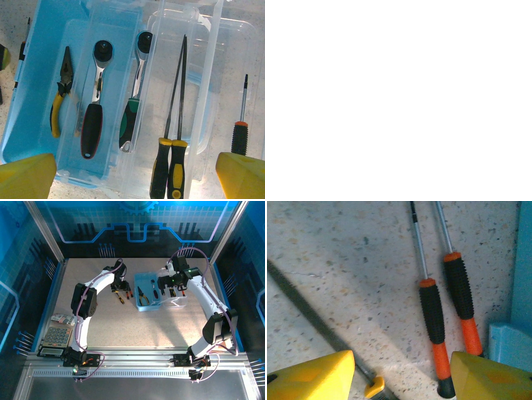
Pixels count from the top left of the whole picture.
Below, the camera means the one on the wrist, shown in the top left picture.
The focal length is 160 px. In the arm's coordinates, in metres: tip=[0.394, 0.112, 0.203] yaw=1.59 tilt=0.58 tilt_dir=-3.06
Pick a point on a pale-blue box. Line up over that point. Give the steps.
Pale-blue box: pixel (37, 66)
Going straight down, the gripper lands at: (138, 140)
Offset right in the picture ~ -0.159 m
Offset up in the picture ~ 0.109 m
Picture right, in the arm's axes = (cos(yaw), sin(yaw)) = (cos(1.59), sin(1.59)) = (-0.019, 1.000)
Picture up, in the arm's axes = (-sin(yaw), cos(yaw)) = (-1.000, -0.019)
Move = offset right * picture right + offset up * picture up = -0.159 * (-0.019, 1.000) + 0.109 * (-1.000, -0.019) = (-0.106, -0.161) m
Goal = tip + move = (0.394, 0.112) + (-0.106, -0.161) = (0.288, -0.049) m
Distance to move = sqrt((-0.106)**2 + (-0.161)**2) = 0.193 m
Lined up already (within 0.02 m)? 0.193 >= 0.02, so no
